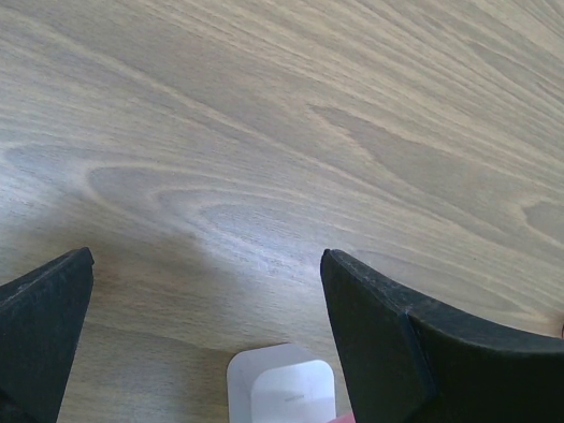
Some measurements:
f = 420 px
(1) Work out how far left or right the white power strip at 280,389 is from the claw.
Solution: Right 32mm.
